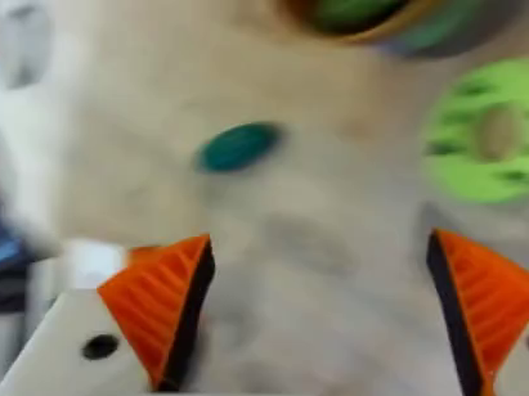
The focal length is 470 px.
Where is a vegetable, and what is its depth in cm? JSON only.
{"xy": [238, 145], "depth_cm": 41.5}
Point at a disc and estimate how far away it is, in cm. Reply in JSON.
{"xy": [502, 122], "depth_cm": 30.1}
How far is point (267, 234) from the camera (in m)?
0.442
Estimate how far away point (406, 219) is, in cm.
36.1
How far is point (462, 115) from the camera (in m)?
0.311
